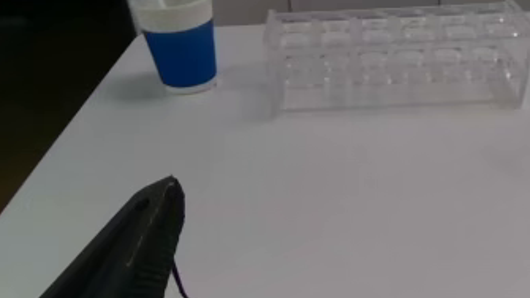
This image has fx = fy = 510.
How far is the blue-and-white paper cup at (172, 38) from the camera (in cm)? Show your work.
Physical size ≈ 6.5 cm
Edge pixels: (145, 40), (213, 36)
Size in the image = √((213 − 145)² + (40 − 36)²) = 68 px
Distance from the camera = focal length × physical size ÷ size in the image = 510 × 6.5 ÷ 68 = 48.8 cm
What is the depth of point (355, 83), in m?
0.481
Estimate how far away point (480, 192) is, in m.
0.388
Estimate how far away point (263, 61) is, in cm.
58.8
